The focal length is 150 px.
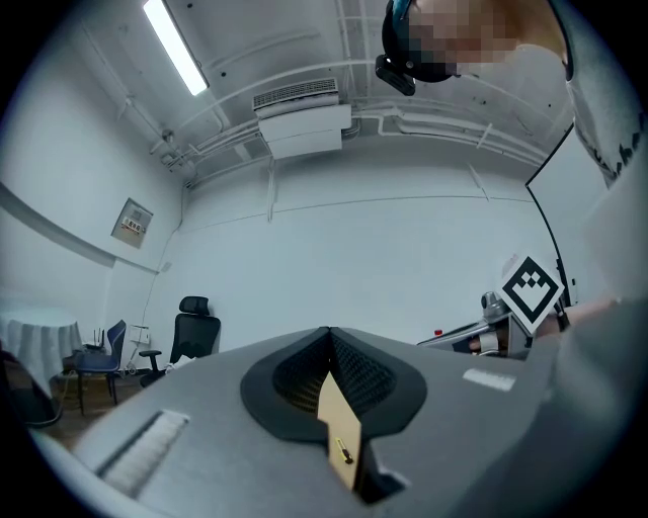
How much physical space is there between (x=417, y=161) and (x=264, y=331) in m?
2.452

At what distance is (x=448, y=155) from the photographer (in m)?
1.527

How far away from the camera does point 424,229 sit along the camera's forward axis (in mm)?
1230

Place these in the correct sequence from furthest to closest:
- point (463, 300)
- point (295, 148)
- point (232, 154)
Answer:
point (232, 154)
point (295, 148)
point (463, 300)

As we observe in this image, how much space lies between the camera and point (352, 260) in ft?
4.048

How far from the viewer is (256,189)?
172.4 centimetres

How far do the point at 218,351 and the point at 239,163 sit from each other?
2397 mm

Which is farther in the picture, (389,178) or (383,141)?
(383,141)

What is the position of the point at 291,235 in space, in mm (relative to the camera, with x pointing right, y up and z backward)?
(-324, 186, -1408)

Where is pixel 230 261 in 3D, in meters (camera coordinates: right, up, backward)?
(-0.973, -0.068, -1.413)

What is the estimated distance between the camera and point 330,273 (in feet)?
4.011

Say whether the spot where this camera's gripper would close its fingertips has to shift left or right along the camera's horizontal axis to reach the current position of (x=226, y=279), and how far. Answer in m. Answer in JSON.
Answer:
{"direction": "left", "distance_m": 0.991}

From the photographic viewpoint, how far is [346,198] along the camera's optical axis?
1463 millimetres

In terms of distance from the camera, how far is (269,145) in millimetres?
1422

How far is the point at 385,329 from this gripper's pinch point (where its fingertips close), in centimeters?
111.4

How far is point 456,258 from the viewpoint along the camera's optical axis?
109.3 centimetres

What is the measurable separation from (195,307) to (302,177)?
1782 millimetres

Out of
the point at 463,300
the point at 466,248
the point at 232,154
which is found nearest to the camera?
the point at 463,300

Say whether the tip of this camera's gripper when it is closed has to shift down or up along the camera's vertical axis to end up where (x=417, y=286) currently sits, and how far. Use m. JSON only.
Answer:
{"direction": "down", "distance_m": 0.198}

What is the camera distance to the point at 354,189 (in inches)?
58.70

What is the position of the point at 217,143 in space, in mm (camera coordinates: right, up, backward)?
(-1381, 1430, -1438)

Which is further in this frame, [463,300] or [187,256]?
[187,256]

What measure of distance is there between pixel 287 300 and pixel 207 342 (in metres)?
0.869

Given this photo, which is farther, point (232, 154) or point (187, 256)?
point (232, 154)

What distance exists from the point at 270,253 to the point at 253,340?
0.784 m

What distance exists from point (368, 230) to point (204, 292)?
1.768 m

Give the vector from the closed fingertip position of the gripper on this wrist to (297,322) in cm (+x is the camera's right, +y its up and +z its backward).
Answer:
(-22.9, -47.5, -101.3)
